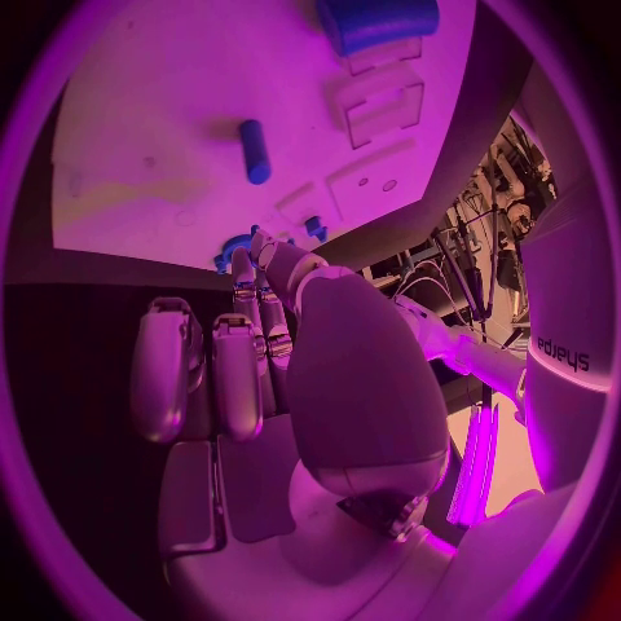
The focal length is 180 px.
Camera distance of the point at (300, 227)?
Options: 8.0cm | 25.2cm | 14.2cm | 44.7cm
25.2cm
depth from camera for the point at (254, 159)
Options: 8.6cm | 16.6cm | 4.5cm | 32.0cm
8.6cm
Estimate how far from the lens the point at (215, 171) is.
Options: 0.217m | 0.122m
0.122m
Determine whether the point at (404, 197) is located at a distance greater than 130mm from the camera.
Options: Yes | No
Yes
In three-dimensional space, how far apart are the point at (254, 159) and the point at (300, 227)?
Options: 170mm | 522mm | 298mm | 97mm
170mm
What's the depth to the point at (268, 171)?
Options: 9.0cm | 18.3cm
9.0cm
